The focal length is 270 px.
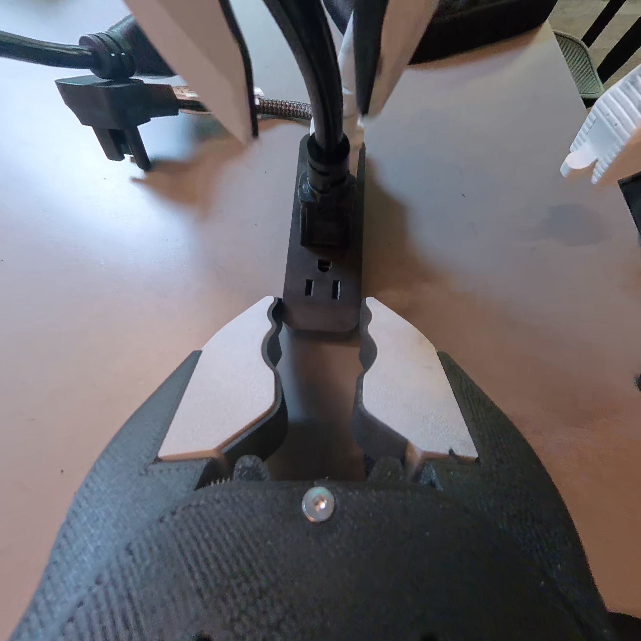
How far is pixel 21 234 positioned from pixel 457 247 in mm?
263

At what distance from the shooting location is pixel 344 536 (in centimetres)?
4.6

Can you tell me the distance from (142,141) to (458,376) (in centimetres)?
21.3

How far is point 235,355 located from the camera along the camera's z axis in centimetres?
9.0

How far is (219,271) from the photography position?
157 millimetres

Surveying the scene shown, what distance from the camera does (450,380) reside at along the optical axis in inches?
3.22

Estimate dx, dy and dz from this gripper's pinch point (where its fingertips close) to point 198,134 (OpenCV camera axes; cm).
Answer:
(-8.3, -11.9, 4.0)

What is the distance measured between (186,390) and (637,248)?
0.261 meters

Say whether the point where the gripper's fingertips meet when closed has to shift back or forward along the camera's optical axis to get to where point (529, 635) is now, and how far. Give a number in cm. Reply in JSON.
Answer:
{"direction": "back", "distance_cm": 10.8}

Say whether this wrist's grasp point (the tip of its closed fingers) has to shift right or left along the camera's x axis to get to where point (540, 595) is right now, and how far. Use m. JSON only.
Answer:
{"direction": "right", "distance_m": 0.033}

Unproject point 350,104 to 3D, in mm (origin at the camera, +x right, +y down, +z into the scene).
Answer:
(12, -89, 111)

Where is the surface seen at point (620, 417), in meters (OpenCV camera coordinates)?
(0.156, 0.050, 0.140)

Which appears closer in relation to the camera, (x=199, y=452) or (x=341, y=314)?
(x=199, y=452)

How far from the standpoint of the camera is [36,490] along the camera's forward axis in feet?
0.409

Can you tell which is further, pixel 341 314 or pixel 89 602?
pixel 341 314

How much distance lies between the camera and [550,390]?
0.469ft

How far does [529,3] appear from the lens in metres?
0.205

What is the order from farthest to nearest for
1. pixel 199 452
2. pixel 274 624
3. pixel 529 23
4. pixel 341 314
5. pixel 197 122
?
pixel 529 23
pixel 197 122
pixel 341 314
pixel 199 452
pixel 274 624

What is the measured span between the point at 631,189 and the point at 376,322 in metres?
0.208

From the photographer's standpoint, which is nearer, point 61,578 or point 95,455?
point 61,578

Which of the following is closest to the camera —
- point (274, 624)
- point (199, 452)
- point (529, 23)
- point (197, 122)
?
point (274, 624)

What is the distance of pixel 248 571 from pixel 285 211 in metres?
0.167

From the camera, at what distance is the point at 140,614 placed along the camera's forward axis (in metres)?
0.038

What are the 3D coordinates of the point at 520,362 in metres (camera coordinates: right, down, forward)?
(0.109, 0.023, 0.147)

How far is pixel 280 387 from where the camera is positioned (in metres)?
0.079

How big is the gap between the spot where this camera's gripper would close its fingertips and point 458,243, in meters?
0.096

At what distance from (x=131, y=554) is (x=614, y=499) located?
198 millimetres
